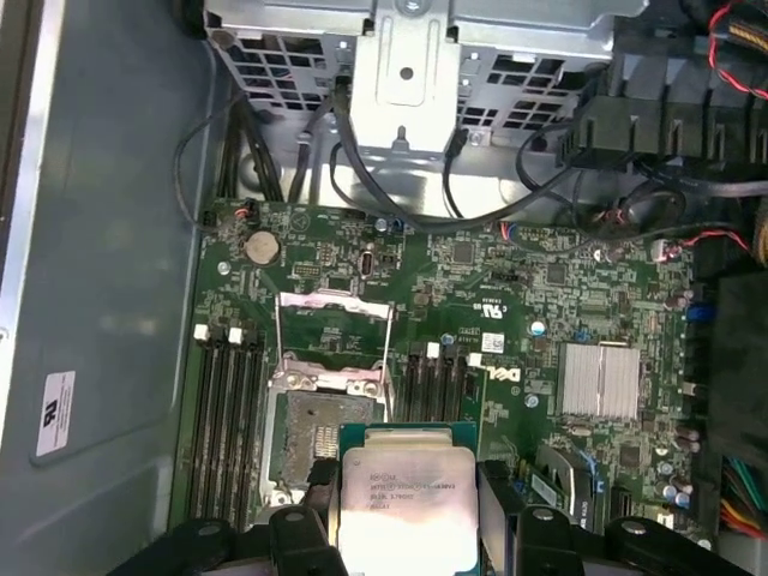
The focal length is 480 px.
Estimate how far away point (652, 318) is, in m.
0.289
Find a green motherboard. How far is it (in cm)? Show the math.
Position in the image: (492, 315)
Edge pixels: (188, 360), (682, 394)
Size in pixels = sqrt((682 - 188)**2 + (394 - 360)**2) = 495 px
True size ~ 30.0 cm
Depth = focal length * true size / size in pixels = 480 * 30.0 / 495 = 29.1 cm
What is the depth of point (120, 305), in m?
0.217
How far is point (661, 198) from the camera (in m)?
0.293
